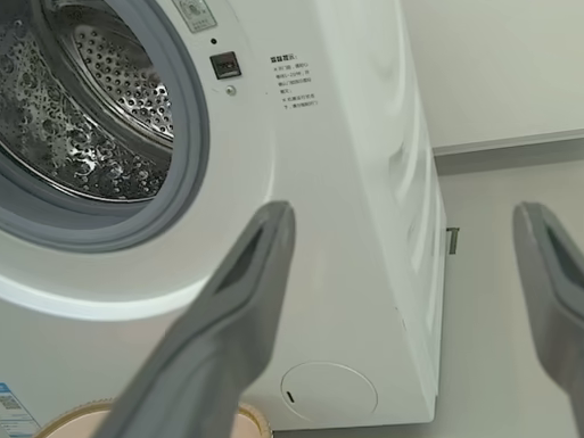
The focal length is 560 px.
**Question:** Can you tell how far the spot at (249, 122) is from the camera? Reply in plain English.
**Answer:** I'd say 51.9 cm.

**Question:** distance camera the spot at (195, 143)
Reply in plain English.
**Answer:** About 54.5 cm.

**Question:** Which one's further back, the spot at (478, 176) or the spot at (403, 283)? Reply in plain English.
**Answer:** Probably the spot at (478, 176).

**Question:** Checking: how far is the spot at (519, 80) from my camera right now? Reply in plain English.
**Answer:** Its depth is about 103.7 cm.

**Question:** How far is the spot at (187, 261) from me, looking through this camera? Reply in plain English.
**Answer:** 62.9 cm, roughly.

**Question:** what is distance of the spot at (39, 200) to the camera
Reply in plain English.
**Answer:** I'd estimate 69.0 cm.

**Question:** I want to know how far the spot at (249, 122) is from the spot at (403, 283). Reply in plain English.
**Answer:** I'd say 23.5 cm.

